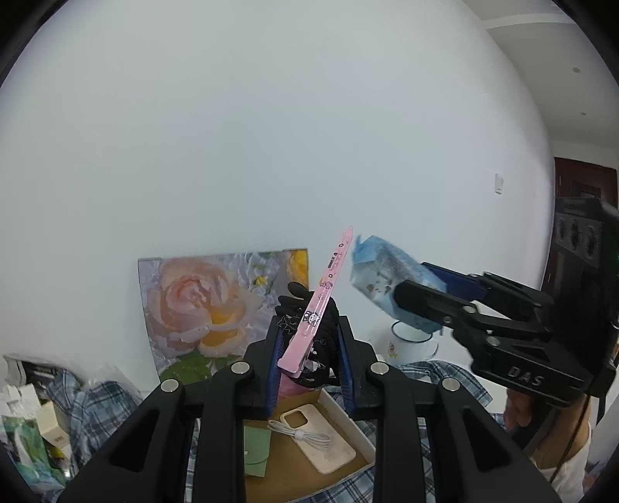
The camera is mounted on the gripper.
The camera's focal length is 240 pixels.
What is the distance between the camera and the spot at (422, 301)?
Around 13 centimetres
How far is the spot at (178, 118) from where the picture was taken?
Around 29 centimetres
distance from camera to the spot at (397, 387)?
Around 7 centimetres
The spot at (315, 425) vs the spot at (326, 339): is the first one farther from the camera? Yes or no?
Yes
Quick sanity check: the spot at (292, 263) more than 20 centimetres out from the camera? Yes or no?
Yes
Is the spot at (314, 57) more than 20 centimetres from where the picture was taken? Yes or no?
Yes
